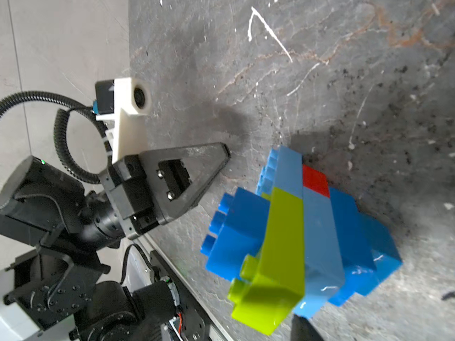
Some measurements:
1. A vertical line sweeps across the photo from right to left. Which does it reach last, the small red block at x=315, y=182 or the blue brick at x=239, y=220? Format: JSON
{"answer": "the blue brick"}
2. To drag a cursor across this photo from the blue brick at x=239, y=220 to the small red block at x=315, y=182, which way would you move the mouse, left or right? Format: JSON
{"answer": "right"}
